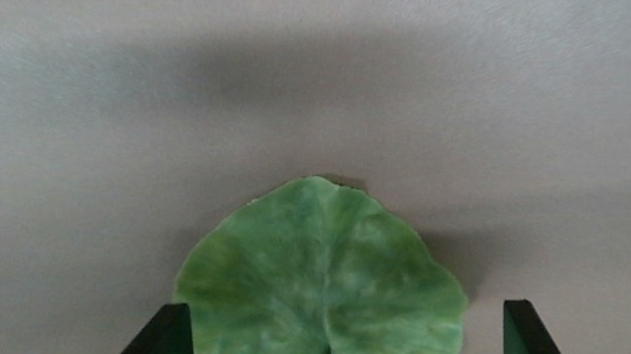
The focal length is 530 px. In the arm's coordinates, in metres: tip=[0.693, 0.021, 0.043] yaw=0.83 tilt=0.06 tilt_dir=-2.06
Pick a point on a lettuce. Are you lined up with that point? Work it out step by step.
Lettuce: pixel (319, 320)
Spot straight below the gripper: (362, 247)
Gap right in the picture: about -0.018 m
Gap up in the picture: about -0.032 m
Picture right, in the arm's axes = (cos(yaw), sin(yaw)) = (cos(0.83), sin(0.83)) = (0.675, 0.738)
Picture up, in the arm's axes = (-sin(yaw), cos(yaw)) = (-0.738, 0.675)
Move = gap right * picture right + gap up * picture up = -0.018 * (0.675, 0.738) + (-0.032) * (-0.738, 0.675) = (0.011, -0.035) m
Target = tip + move = (0.693, 0.021) + (0.011, -0.035) = (0.704, -0.014) m
Distance to move = sqrt(0.011^2 + (-0.035)^2) = 0.037 m
Lined up (within 0.02 m)? 0.037 >= 0.02, so no
